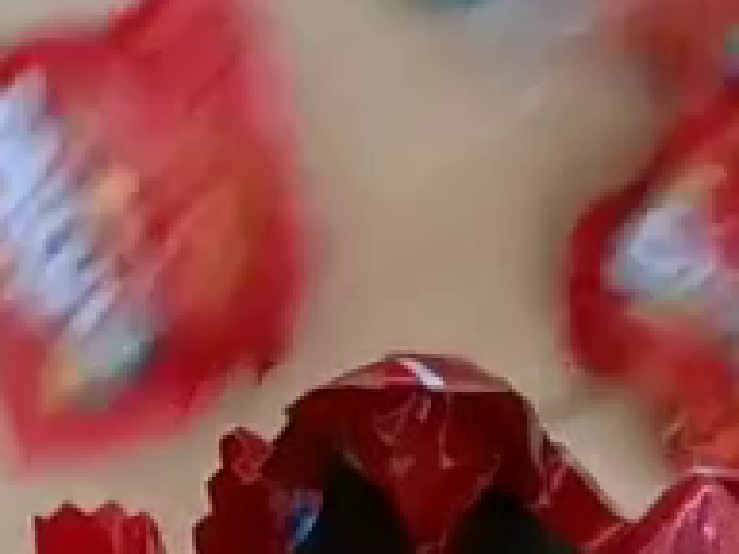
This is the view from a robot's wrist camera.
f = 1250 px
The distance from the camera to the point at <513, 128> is 23.0 centimeters.
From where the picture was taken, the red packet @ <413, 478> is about 10.1 centimeters away.
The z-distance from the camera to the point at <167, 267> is 22.0 centimeters.
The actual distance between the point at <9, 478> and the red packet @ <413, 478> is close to 14.4 centimeters.
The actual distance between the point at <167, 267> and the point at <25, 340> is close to 3.0 centimeters.
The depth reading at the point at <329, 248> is 22.8 centimeters.
